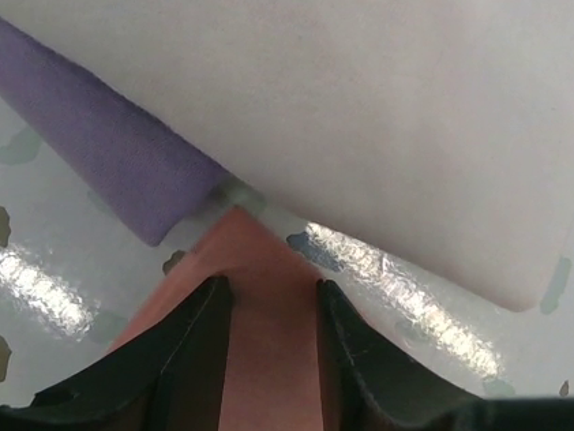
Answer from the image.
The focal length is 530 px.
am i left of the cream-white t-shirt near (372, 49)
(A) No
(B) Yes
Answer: (B)
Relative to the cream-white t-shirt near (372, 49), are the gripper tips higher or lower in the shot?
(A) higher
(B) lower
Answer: (B)
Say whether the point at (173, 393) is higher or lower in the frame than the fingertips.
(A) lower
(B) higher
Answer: (A)
